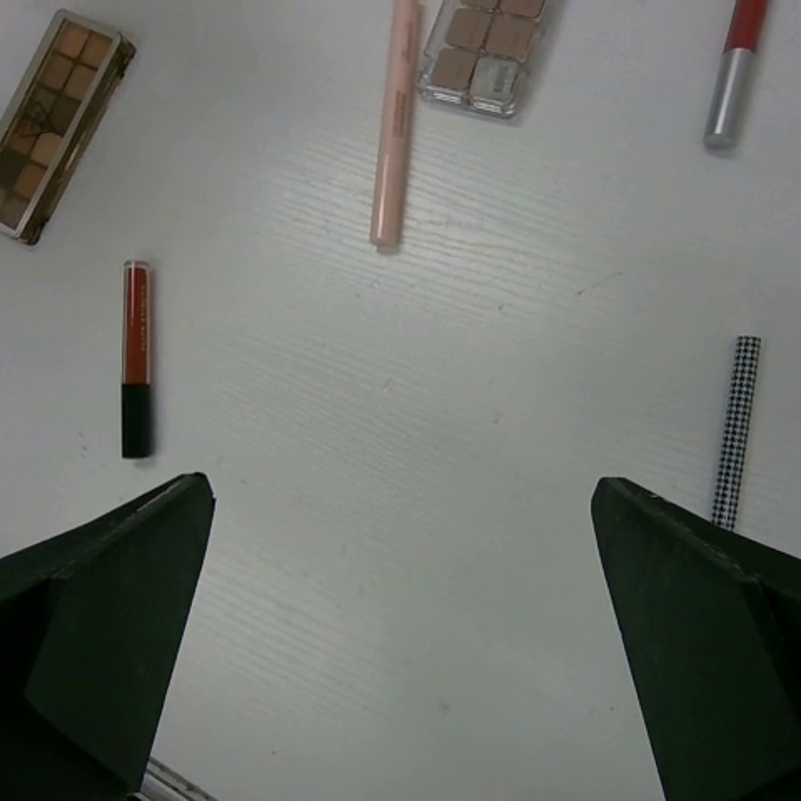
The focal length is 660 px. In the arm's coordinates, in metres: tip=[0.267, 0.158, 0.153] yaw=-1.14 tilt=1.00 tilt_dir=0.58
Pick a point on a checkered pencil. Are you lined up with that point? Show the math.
Checkered pencil: at (736, 431)
Where the gripper would land if lowered vertically: (480, 485)
Gap right in the picture ≈ 0.107 m
Gap up in the picture ≈ 0.021 m
Picture right, in the arm's axes = (cos(yaw), sin(yaw)) = (cos(-1.14), sin(-1.14)) = (0.418, -0.909)
Picture up, in the arm's axes = (-sin(yaw), cos(yaw)) = (0.909, 0.418)
Move = gap right × picture right + gap up × picture up = 0.107 × (0.418, -0.909) + 0.021 × (0.909, 0.418) = (0.064, -0.088) m
Goal = tip + move = (0.267, 0.158) + (0.064, -0.088) = (0.331, 0.070) m
Distance to move = √(0.064² + (-0.088)²) = 0.109 m
Lined up (within 0.02 m)? 0.109 ≥ 0.02, so no
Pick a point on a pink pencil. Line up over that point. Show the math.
Pink pencil: at (396, 125)
Where the gripper would land if lowered vertically: (480, 485)
Gap right in the picture ≈ -0.037 m
Gap up in the picture ≈ 0.172 m
Picture right, in the arm's axes = (cos(yaw), sin(yaw)) = (cos(-1.14), sin(-1.14)) = (0.418, -0.909)
Picture up, in the arm's axes = (-sin(yaw), cos(yaw)) = (0.909, 0.418)
Move = gap right × picture right + gap up × picture up = -0.037 × (0.418, -0.909) + 0.172 × (0.909, 0.418) = (0.141, 0.106) m
Goal = tip + move = (0.267, 0.158) + (0.141, 0.106) = (0.408, 0.264) m
Distance to move = √(0.141² + 0.106²) = 0.176 m
Already lined up (within 0.02 m)? 0.176 ≥ 0.02, so no
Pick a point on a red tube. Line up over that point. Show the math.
Red tube: at (134, 356)
Where the gripper would land if lowered vertically: (480, 485)
Gap right in the picture ≈ -0.174 m
Gap up in the picture ≈ 0.066 m
Picture right, in the arm's axes = (cos(yaw), sin(yaw)) = (cos(-1.14), sin(-1.14)) = (0.418, -0.909)
Picture up, in the arm's axes = (-sin(yaw), cos(yaw)) = (0.909, 0.418)
Move = gap right × picture right + gap up × picture up = -0.174 × (0.418, -0.909) + 0.066 × (0.909, 0.418) = (-0.013, 0.186) m
Goal = tip + move = (0.267, 0.158) + (-0.013, 0.186) = (0.254, 0.344) m
Distance to move = √((-0.013)² + 0.186²) = 0.186 m
Already lined up (within 0.02 m)? 0.186 ≥ 0.02, so no
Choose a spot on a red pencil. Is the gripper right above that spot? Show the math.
Red pencil: at (735, 67)
Where the gripper would land if lowered vertically: (480, 485)
Gap right in the picture ≈ 0.115 m
Gap up in the picture ≈ 0.177 m
Picture right, in the arm's axes = (cos(yaw), sin(yaw)) = (cos(-1.14), sin(-1.14)) = (0.418, -0.909)
Picture up, in the arm's axes = (-sin(yaw), cos(yaw)) = (0.909, 0.418)
Move = gap right × picture right + gap up × picture up = 0.115 × (0.418, -0.909) + 0.177 × (0.909, 0.418) = (0.209, -0.031) m
Goal = tip + move = (0.267, 0.158) + (0.209, -0.031) = (0.476, 0.127) m
Distance to move = √(0.209² + (-0.031)²) = 0.211 m
Lined up (within 0.02 m)? 0.211 ≥ 0.02, so no
